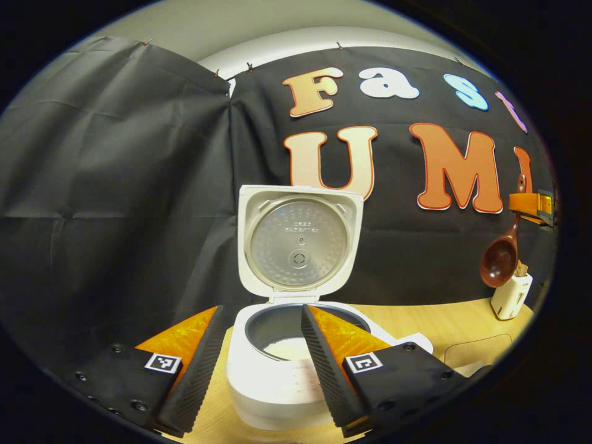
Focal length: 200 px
<question>What distance separates pixel [383, 197] from the camera?
1: 32.3 cm
2: 56.2 cm</question>
<answer>2</answer>
<question>What distance separates pixel [193, 302] from the camera?
1: 57.7 cm
2: 116.4 cm</question>
<answer>1</answer>
<question>What distance separates pixel [120, 197] from the camera?
1: 8.4 cm
2: 39.5 cm
3: 18.2 cm
4: 3.9 cm</question>
<answer>2</answer>
<question>What distance separates pixel [346, 163] from the camera?
1: 90.0 cm
2: 27.8 cm
3: 60.9 cm
4: 41.1 cm</question>
<answer>3</answer>
